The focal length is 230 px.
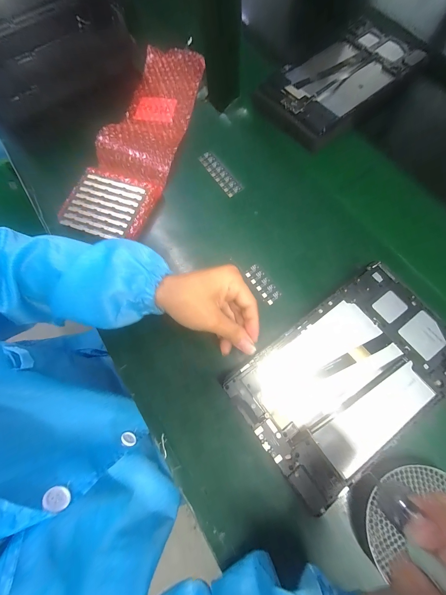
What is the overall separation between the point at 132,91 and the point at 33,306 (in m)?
0.414

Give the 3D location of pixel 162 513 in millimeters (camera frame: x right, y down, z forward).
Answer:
(-76, 272, 287)

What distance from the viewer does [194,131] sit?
385 mm

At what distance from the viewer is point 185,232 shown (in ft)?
1.111

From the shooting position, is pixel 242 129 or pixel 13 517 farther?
pixel 242 129

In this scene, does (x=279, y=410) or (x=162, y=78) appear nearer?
(x=279, y=410)

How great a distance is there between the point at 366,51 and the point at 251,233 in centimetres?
38.2

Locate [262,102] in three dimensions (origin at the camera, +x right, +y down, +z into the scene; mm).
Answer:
(67, -327, 382)

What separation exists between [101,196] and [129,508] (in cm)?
40.7

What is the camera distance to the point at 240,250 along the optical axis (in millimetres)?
336

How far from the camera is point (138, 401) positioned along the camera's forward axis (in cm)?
27.7

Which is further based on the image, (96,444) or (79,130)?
(79,130)

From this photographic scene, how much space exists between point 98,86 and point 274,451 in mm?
596

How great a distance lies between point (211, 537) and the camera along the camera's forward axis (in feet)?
0.776

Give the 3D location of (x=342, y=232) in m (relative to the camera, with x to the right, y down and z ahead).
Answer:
(0.166, -0.090, 0.319)

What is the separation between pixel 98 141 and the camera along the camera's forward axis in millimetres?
357

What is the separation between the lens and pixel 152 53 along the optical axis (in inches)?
16.98

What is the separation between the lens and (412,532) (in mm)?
130

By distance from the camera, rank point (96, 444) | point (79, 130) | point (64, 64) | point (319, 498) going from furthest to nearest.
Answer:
1. point (79, 130)
2. point (64, 64)
3. point (96, 444)
4. point (319, 498)

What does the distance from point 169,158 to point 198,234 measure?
13.6cm

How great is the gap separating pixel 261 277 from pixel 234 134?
0.258 m

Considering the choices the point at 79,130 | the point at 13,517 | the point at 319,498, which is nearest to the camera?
the point at 13,517

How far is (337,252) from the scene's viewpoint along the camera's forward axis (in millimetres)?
309
